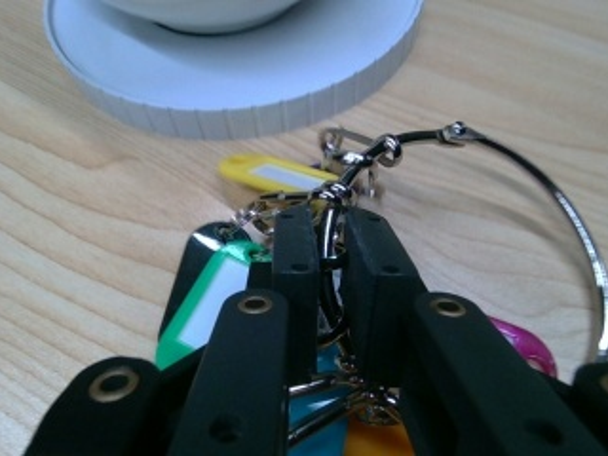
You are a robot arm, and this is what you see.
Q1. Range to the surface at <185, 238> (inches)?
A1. The camera is 5.4 in from the surface at <185, 238>.

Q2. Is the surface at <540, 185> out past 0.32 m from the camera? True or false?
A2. false

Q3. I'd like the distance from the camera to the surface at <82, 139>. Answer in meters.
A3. That's 0.158 m.

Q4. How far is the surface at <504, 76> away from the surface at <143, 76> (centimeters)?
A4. Approximately 14.3 cm.

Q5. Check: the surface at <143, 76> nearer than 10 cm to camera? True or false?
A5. false

